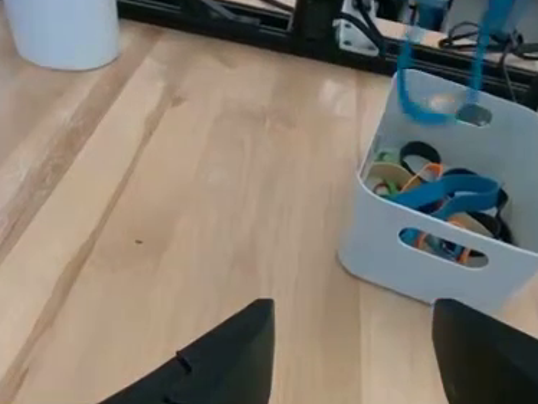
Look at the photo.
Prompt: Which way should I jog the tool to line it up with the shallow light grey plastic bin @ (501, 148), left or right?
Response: Right

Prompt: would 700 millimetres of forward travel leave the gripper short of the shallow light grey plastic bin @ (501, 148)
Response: No

